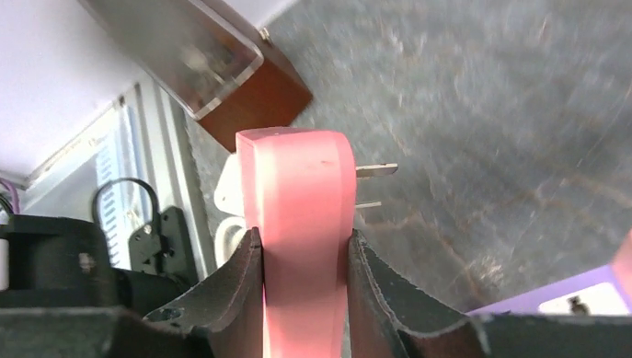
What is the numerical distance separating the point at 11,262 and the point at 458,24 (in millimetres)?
345

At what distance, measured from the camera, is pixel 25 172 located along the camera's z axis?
56.6cm

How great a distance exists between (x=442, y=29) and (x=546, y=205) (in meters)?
0.161

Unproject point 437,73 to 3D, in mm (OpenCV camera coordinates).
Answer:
(93, -81, 307)

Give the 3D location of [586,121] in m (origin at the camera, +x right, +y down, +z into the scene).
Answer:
(0.166, -0.036, 0.245)

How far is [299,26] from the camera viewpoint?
404mm

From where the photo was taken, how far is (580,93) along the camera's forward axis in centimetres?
25.2

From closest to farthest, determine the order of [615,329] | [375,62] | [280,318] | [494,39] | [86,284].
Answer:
[615,329], [280,318], [86,284], [494,39], [375,62]

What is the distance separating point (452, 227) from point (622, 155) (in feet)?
0.341

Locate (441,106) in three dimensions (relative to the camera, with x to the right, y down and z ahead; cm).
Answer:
(9.3, -5.4, 29.6)

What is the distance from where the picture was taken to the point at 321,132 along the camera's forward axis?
13.2 cm

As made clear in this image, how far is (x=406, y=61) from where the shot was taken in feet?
1.069

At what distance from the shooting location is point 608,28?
10.16 inches

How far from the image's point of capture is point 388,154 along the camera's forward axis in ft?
0.994

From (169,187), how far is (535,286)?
13.40 inches

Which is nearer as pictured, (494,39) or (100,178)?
(494,39)

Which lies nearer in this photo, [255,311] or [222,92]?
[255,311]

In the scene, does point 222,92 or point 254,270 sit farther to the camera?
point 222,92

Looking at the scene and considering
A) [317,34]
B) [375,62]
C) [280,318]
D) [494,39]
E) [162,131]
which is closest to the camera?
[280,318]

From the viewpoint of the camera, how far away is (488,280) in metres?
0.239

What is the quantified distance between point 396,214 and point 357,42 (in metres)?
0.166

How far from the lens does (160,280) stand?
1.060 ft

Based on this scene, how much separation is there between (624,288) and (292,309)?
0.156m
